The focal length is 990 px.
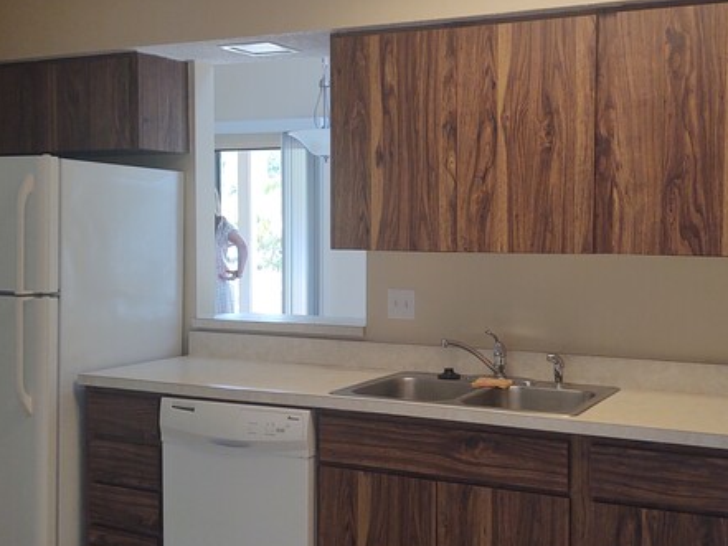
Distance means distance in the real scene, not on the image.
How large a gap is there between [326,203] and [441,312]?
3.27 meters

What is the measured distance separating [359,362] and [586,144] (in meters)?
1.21

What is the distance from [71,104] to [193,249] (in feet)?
2.41

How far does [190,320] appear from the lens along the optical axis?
13.3ft

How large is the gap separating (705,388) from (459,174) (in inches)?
40.1

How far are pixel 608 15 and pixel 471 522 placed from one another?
5.02 feet

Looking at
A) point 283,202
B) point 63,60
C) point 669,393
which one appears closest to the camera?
point 669,393

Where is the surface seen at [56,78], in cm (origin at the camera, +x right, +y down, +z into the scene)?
(-121, -77, 402)

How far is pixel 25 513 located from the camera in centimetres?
346

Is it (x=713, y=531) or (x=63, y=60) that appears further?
(x=63, y=60)

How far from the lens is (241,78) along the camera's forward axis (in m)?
6.63

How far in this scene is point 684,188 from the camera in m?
2.78

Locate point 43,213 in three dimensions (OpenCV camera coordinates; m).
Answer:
(-1.07, -0.20, 3.40)

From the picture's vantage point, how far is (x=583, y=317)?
326 cm

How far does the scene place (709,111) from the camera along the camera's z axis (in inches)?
108

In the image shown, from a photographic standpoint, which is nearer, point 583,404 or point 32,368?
point 583,404

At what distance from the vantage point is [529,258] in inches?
132

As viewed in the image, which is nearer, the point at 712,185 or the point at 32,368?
the point at 712,185

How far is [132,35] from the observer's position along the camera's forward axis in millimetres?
3763

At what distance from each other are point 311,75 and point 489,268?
332 centimetres

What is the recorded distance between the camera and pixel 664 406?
9.18ft

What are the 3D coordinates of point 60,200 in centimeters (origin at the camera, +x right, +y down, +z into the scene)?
(-103, -25, 344)

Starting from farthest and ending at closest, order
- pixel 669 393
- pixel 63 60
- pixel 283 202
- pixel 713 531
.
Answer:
pixel 283 202 > pixel 63 60 > pixel 669 393 > pixel 713 531
